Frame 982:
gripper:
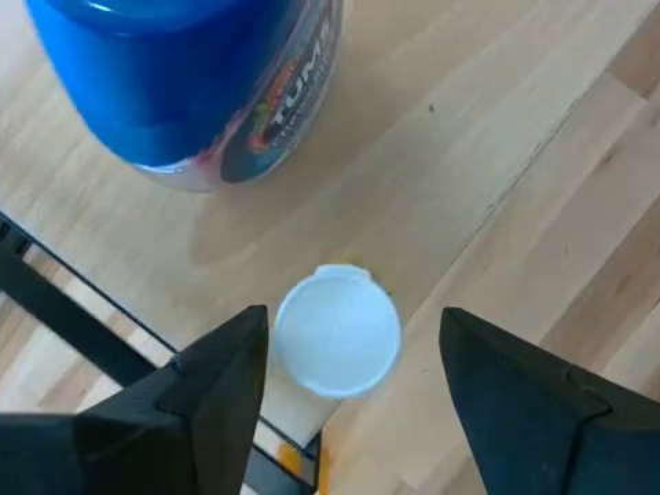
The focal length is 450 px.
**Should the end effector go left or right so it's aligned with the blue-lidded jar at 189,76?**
left

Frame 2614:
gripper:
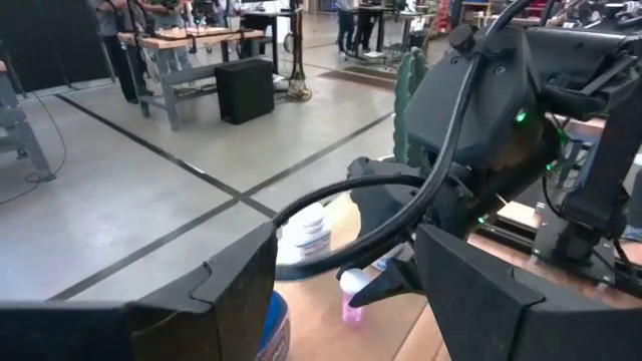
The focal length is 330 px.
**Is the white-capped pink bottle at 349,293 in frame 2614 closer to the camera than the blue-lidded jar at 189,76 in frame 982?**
no

